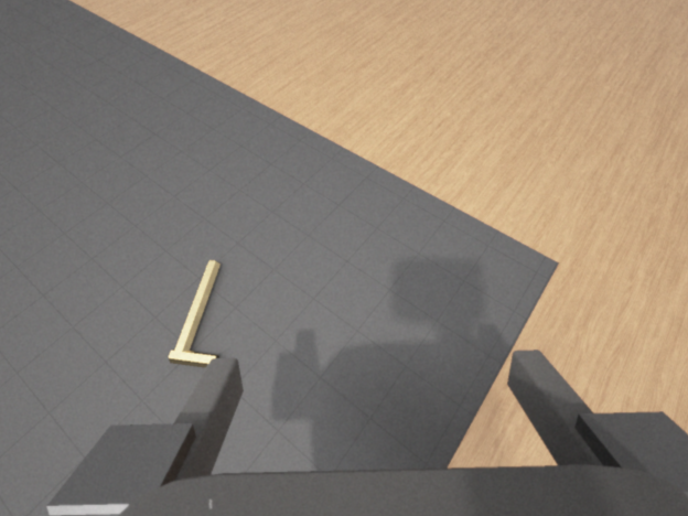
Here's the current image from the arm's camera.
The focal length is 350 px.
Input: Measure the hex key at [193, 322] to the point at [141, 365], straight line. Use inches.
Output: 1.5 inches
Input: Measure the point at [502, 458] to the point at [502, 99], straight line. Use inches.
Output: 64.3 inches
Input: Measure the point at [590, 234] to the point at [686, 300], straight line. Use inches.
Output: 14.4 inches
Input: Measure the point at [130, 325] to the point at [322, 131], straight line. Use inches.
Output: 62.7 inches
